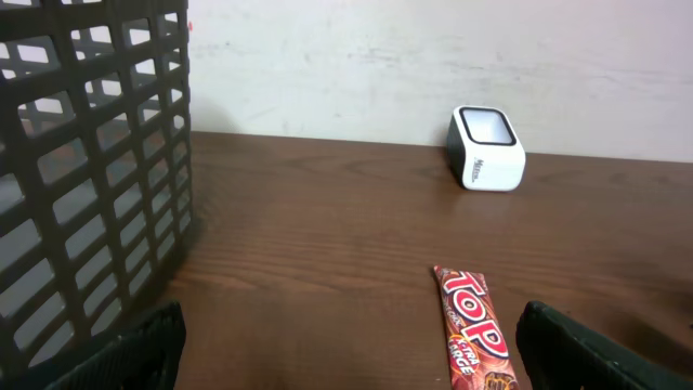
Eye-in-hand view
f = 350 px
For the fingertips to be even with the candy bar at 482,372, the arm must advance 9.9 cm.
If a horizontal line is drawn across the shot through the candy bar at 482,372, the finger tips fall above it.
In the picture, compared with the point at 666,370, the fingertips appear higher.
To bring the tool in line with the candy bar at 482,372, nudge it right.
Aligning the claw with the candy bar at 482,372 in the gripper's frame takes 9.6 cm right and 15.1 cm down.
